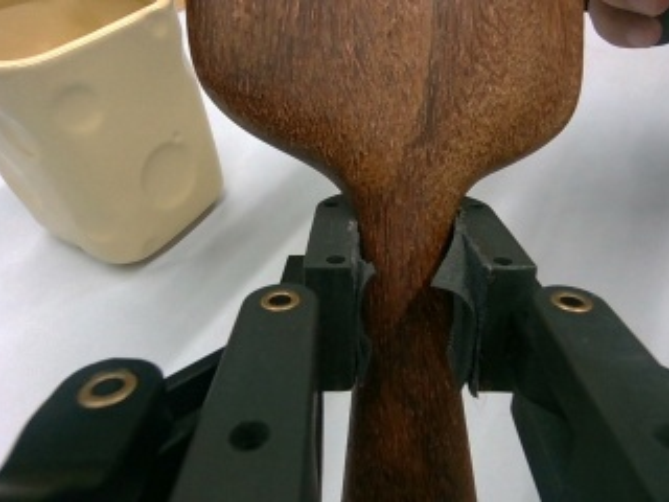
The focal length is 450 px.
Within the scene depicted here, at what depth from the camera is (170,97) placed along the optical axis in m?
0.208

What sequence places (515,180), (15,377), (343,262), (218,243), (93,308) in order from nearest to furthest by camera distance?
1. (343,262)
2. (15,377)
3. (93,308)
4. (218,243)
5. (515,180)

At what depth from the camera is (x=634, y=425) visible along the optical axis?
0.048 metres

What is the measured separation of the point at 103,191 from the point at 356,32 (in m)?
0.149

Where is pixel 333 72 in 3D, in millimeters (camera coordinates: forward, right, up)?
(96, 0, 38)

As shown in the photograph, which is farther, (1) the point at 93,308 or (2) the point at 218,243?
(2) the point at 218,243

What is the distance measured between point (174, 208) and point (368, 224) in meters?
0.165

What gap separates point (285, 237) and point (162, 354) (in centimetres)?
8.5

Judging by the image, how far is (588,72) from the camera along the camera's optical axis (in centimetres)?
35.9

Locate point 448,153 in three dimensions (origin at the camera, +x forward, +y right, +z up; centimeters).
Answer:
(9.7, 2.5, 2.1)

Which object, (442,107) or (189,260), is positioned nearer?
(442,107)

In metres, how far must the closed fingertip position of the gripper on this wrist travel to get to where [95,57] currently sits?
0.146

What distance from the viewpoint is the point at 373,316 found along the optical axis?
0.094 m

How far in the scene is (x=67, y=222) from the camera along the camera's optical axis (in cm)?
22.0

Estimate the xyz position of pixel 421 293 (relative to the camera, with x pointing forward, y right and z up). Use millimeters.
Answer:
(93, 18, -9)

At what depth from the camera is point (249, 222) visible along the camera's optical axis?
0.261m

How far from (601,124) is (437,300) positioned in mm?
291

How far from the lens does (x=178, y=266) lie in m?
0.241

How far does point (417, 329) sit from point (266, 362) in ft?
0.130

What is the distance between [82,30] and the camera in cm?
23.6

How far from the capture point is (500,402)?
7.09 inches

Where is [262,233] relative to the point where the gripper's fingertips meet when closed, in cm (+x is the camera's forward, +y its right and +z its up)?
(14.3, -5.8, 1.6)

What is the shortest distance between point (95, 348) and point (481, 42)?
0.203 metres

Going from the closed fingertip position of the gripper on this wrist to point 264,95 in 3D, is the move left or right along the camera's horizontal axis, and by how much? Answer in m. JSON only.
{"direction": "left", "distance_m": 0.033}

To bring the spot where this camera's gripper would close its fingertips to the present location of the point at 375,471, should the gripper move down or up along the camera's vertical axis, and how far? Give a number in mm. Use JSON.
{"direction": "down", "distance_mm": 38}

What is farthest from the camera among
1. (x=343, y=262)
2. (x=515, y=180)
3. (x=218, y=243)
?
(x=515, y=180)

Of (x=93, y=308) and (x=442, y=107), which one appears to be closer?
(x=442, y=107)
